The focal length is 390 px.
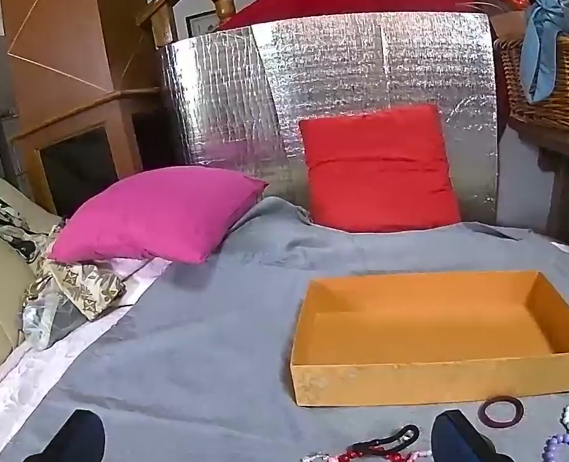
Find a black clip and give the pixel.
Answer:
(376,448)

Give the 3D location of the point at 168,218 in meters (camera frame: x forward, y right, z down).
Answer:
(0.676, -0.209, -0.027)

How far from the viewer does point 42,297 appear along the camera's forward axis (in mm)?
695

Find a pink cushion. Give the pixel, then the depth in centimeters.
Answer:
[158, 214], 68.6 centimeters

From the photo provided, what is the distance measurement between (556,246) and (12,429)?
3.576 ft

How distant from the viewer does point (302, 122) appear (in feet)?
3.724

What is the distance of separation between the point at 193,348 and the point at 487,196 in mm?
1028

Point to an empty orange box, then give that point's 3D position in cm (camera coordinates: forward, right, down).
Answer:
[442, 374], at (35.8, 16.7, 14.3)

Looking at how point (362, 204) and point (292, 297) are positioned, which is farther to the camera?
point (362, 204)

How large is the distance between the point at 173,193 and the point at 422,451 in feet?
2.093

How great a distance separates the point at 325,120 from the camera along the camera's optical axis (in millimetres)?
1109

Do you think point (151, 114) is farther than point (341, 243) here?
Yes

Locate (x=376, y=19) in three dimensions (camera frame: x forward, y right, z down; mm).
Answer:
(990, 269, -635)

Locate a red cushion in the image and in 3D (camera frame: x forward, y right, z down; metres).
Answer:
(382, 166), at (1.019, 0.265, -0.180)

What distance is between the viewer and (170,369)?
50.1cm

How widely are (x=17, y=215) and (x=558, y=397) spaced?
124.0 cm

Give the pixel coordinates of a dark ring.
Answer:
(501,410)

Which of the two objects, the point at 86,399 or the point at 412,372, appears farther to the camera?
the point at 86,399

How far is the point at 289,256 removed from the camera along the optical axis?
2.503 ft

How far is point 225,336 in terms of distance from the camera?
56.3 centimetres

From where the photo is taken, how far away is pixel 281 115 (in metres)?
1.147

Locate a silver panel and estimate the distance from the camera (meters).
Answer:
(328,80), 1.089 meters

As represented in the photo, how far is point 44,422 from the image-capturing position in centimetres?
41.1
